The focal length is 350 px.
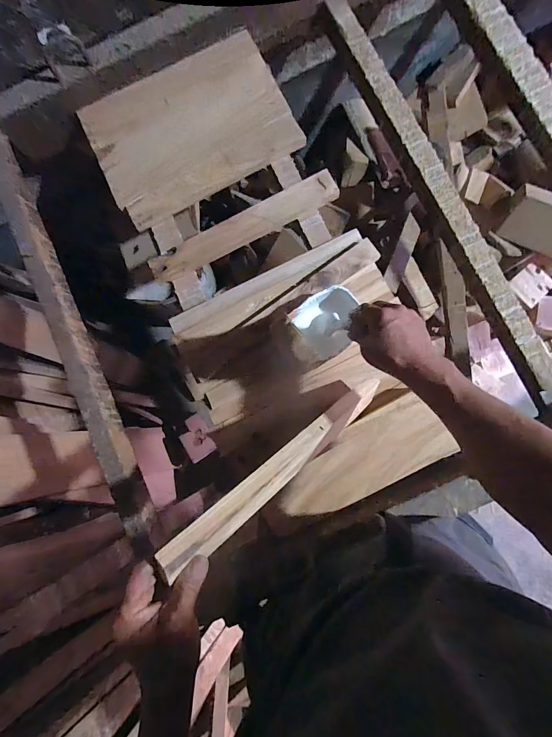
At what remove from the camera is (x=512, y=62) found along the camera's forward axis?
68.9 centimetres

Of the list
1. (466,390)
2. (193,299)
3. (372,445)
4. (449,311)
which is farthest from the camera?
(449,311)

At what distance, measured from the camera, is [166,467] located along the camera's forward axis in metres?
1.31

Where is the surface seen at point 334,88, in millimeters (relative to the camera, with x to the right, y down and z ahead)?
(182, -868, 1071)

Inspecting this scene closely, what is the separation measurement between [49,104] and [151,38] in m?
0.26

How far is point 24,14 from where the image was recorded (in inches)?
24.12

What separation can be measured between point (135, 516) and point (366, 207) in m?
1.13

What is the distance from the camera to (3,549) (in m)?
0.83

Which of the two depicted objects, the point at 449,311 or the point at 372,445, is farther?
the point at 449,311

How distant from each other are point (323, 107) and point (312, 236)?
28.10 inches

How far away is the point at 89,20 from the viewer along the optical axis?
2.118 ft

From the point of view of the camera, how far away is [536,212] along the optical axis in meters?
1.07

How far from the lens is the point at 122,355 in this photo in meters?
1.23

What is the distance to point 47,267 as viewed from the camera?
647mm

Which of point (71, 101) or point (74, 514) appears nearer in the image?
point (71, 101)

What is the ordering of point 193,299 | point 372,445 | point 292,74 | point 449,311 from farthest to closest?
point 449,311, point 292,74, point 193,299, point 372,445

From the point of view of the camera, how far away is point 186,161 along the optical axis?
68.9cm

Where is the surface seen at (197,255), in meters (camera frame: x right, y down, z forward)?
(-0.154, -0.221, 0.675)

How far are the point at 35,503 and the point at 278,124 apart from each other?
3.517 ft

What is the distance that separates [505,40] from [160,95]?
702mm

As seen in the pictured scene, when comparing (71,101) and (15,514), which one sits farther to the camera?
(15,514)

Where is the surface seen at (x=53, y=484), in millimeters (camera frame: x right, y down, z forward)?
(-603, 313, 935)

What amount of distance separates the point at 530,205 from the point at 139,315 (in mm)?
1319
